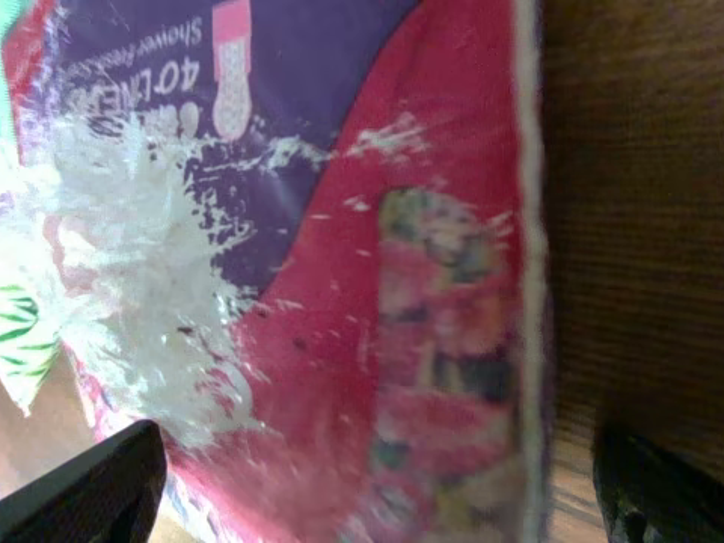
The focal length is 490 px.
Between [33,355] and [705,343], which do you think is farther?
[33,355]

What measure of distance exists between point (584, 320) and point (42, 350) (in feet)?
0.793

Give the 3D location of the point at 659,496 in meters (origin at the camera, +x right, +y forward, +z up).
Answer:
(0.045, 0.072, -0.034)

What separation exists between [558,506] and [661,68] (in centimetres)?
9.0

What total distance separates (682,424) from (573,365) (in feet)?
0.068

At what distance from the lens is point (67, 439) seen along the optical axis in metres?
0.356

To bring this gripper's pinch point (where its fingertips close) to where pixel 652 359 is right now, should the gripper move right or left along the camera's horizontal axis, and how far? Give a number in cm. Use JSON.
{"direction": "right", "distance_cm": 5.1}

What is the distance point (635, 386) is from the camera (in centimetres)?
9.1

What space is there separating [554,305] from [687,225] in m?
0.028

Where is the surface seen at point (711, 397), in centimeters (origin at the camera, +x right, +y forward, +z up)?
(6.1, 8.3, -2.2)

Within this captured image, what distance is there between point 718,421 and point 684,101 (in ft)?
0.179

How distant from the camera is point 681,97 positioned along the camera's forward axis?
7.6 centimetres

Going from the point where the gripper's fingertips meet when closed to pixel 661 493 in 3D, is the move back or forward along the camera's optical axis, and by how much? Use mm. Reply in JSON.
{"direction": "back", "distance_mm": 23}

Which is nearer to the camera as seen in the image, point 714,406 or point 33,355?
point 714,406

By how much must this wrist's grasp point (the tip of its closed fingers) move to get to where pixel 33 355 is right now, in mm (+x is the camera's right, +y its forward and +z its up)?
(-156, 137, -5)

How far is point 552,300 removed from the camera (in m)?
0.097

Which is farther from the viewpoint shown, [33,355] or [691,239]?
[33,355]

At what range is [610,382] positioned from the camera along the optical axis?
0.094 m

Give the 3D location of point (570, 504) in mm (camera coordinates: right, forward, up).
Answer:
(46, 105, -51)

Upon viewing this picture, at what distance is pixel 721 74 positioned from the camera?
0.072 meters

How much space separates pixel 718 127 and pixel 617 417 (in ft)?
0.181

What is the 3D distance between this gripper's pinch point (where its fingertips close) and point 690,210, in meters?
0.070

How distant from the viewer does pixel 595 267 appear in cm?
9.1

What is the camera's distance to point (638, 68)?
79mm

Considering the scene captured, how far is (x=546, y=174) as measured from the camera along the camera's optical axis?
0.093m
